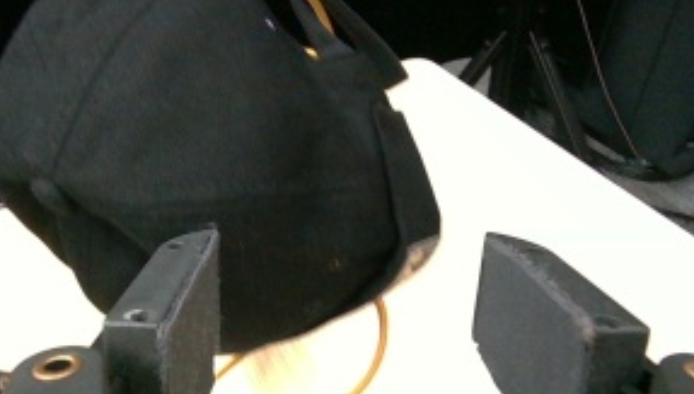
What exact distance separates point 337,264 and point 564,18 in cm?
141.8

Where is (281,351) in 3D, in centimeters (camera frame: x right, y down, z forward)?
(-4.6, 10.8, 35.9)

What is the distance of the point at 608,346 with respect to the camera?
7.0cm

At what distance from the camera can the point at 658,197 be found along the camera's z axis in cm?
138.6

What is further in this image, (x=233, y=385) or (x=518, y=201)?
(x=518, y=201)

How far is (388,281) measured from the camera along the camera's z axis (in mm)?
199

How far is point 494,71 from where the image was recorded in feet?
4.959

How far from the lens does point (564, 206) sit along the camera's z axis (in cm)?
44.5

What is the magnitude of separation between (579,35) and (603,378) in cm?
148.9

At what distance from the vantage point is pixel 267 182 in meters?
0.162

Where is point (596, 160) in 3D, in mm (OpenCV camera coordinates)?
(662, -94, 1484)

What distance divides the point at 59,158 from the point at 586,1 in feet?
4.702

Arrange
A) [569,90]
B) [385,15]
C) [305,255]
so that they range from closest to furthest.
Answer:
[305,255] → [385,15] → [569,90]

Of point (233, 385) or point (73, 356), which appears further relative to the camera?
point (233, 385)

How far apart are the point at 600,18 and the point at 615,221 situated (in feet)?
3.537

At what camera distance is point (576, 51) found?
142.1cm

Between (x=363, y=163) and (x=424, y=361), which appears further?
(x=424, y=361)

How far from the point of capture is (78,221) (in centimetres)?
16.5

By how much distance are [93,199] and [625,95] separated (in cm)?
145.1

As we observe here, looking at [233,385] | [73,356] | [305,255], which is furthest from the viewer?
[233,385]

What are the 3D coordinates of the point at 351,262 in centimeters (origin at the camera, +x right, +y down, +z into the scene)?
(0.1, 2.3, 18.4)

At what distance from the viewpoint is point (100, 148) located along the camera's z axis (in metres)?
0.152

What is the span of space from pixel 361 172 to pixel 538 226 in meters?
0.289
